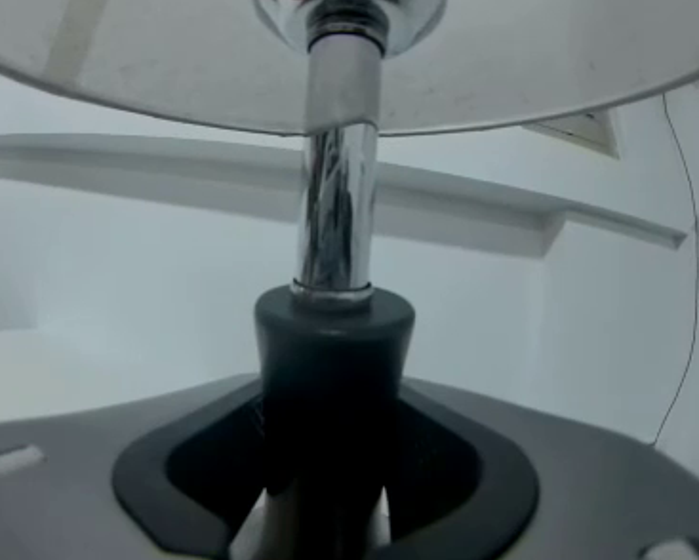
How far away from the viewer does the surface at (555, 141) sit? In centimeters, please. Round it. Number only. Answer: 69
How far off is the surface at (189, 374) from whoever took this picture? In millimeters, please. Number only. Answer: 763
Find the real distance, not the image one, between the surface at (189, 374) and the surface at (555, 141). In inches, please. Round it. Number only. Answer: 50
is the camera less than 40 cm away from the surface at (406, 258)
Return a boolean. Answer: False
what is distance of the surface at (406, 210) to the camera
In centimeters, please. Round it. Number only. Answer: 80
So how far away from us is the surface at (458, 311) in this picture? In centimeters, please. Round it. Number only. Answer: 80
